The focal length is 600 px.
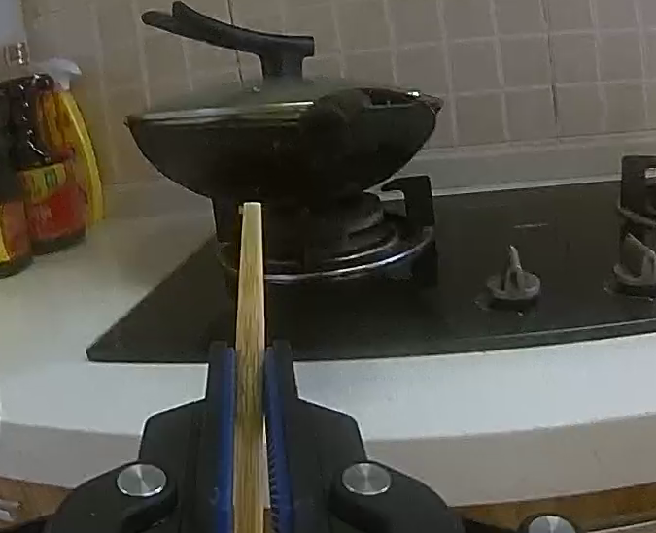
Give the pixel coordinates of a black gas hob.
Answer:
(545,269)

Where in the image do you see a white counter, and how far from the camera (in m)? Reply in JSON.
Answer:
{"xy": [448, 395], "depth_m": 0.332}

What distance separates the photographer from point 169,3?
0.816 meters

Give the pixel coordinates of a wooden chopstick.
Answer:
(251, 269)

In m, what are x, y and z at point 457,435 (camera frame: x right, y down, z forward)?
(0.068, 0.087, 0.297)

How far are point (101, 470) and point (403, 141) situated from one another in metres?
0.359

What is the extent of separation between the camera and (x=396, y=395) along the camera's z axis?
34.1cm

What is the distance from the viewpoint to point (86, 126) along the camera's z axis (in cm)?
89.0

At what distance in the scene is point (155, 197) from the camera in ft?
2.983

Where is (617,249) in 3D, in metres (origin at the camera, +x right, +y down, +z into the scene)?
(0.261, -0.011, 0.493)

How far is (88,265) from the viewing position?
669 millimetres

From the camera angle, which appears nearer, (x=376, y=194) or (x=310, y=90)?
(x=310, y=90)

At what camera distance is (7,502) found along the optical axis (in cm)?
38.2

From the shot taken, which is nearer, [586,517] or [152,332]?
[586,517]

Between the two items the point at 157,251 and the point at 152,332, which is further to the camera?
the point at 157,251

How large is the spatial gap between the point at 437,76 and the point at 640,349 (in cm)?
56.7

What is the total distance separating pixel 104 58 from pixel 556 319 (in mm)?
776

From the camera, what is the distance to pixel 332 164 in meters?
0.476

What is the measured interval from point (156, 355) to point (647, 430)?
1.065 feet

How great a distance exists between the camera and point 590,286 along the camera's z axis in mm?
430
